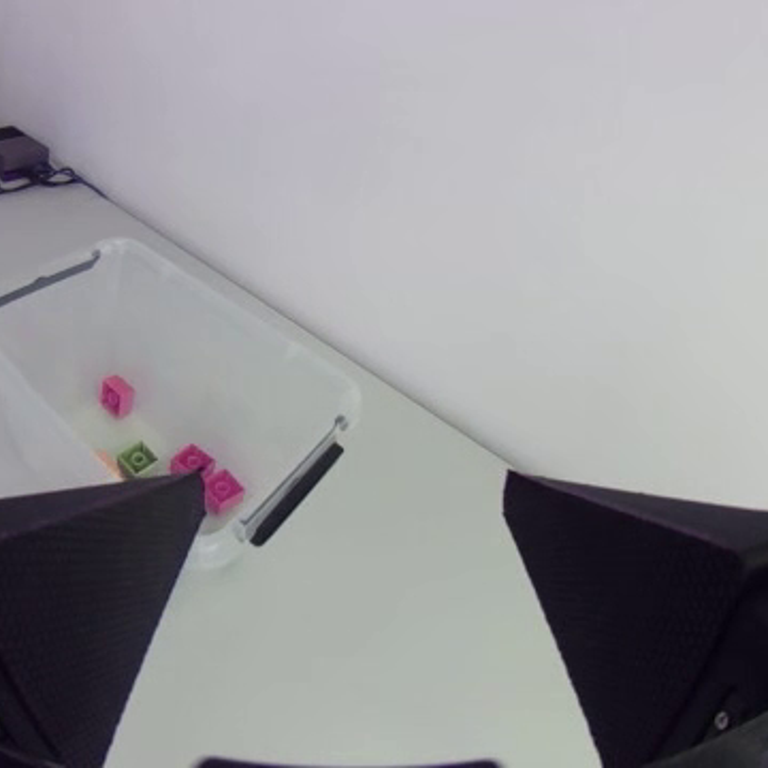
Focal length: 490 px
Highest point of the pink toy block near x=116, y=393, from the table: 3.8cm
